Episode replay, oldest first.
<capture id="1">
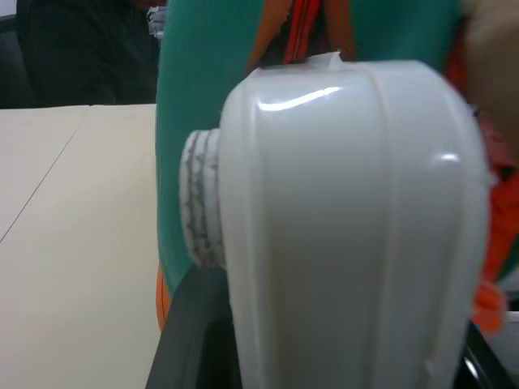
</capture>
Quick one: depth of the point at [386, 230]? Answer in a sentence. The point at [386, 230] lies at roughly 5.6 cm from the camera.
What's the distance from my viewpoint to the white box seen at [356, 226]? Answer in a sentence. From where the picture was taken, the white box seen at [356, 226] is about 5.7 cm away.
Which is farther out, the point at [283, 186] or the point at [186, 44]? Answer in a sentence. Out of the point at [283, 186] and the point at [186, 44], the one further from the camera is the point at [186, 44].
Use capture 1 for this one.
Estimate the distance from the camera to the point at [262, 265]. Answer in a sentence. The camera sees the point at [262, 265] at a depth of 5.8 cm.
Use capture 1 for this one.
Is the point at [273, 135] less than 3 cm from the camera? no
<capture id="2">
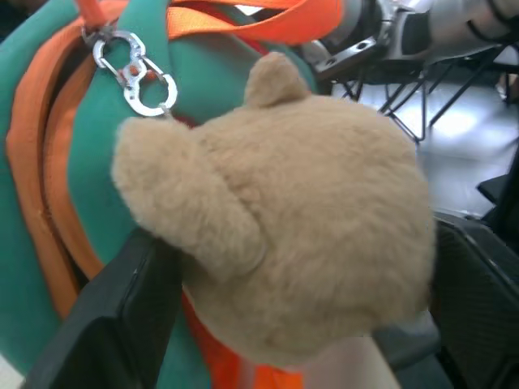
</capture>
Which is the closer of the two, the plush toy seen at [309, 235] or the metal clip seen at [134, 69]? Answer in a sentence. Of the metal clip seen at [134, 69] and the plush toy seen at [309, 235], the one nearer the lens is the plush toy.
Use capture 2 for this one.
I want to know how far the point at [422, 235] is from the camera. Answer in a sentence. The distance from the camera to the point at [422, 235] is 7.2 cm.
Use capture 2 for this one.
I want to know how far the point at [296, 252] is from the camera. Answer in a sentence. The distance between the lens and the point at [296, 252] is 6.9 cm.
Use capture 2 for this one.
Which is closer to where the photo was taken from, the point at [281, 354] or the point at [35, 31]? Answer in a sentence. Looking at the point at [281, 354] and the point at [35, 31], what sits nearer the lens is the point at [281, 354].
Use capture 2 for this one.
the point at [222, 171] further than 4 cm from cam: yes
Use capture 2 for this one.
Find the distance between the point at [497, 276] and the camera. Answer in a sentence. The distance from the camera to the point at [497, 276] comes out to 6.2 cm.
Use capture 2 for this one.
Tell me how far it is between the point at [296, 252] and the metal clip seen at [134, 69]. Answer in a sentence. distance from the point at [296, 252] to the metal clip seen at [134, 69] is roughly 8.4 cm
